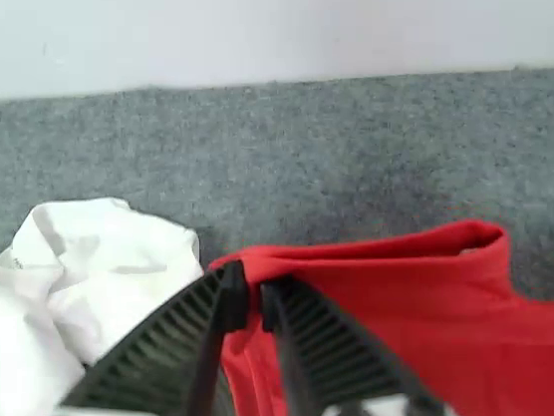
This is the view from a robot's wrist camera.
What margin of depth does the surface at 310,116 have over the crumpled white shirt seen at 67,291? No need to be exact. 0.07 m.
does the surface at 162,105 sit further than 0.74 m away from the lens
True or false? False.
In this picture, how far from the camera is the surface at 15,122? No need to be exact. 0.38 m.
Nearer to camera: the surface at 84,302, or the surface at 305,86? The surface at 84,302.
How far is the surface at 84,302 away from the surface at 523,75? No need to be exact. 0.39 m.
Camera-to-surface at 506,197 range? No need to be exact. 0.34 m.
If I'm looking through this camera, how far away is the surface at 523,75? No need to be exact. 0.39 m.
